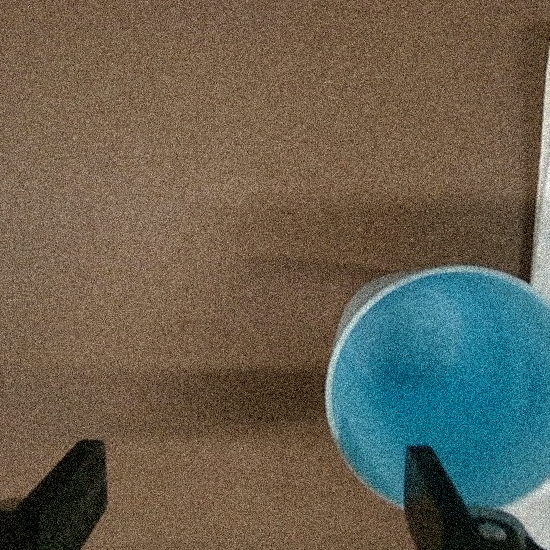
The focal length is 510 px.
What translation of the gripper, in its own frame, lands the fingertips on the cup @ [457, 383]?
83 mm right / 11 mm up / 55 mm forward
